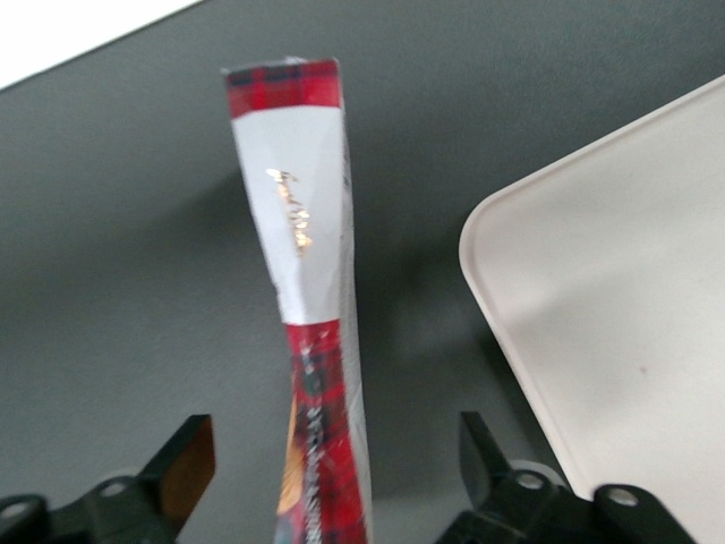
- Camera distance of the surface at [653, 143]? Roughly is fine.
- 10 inches
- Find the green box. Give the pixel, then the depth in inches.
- can't see any green box
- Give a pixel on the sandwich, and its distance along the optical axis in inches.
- no sandwich in view
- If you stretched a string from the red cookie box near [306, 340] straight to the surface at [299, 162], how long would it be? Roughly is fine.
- 2 inches
